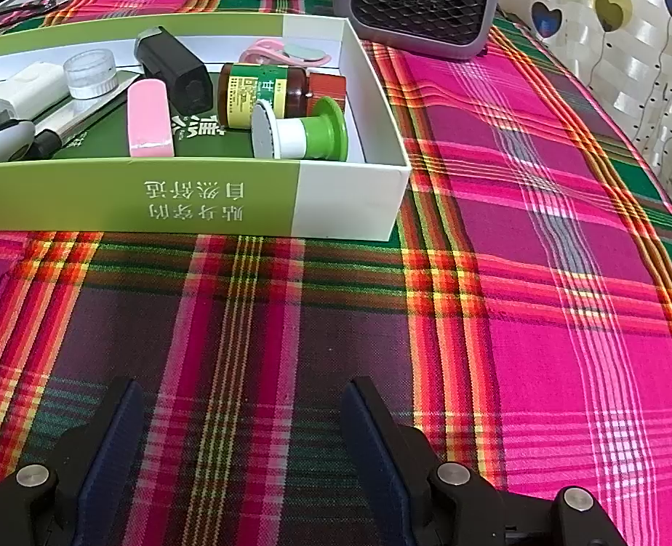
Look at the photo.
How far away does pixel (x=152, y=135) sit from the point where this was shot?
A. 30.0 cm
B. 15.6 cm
B
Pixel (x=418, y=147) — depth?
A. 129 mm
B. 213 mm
B
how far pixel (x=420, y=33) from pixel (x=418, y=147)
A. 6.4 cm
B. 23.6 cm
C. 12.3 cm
C
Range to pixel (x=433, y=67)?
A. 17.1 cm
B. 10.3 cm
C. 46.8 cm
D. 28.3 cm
D
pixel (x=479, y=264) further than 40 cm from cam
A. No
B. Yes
A
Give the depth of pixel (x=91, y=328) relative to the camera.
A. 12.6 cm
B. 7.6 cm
A
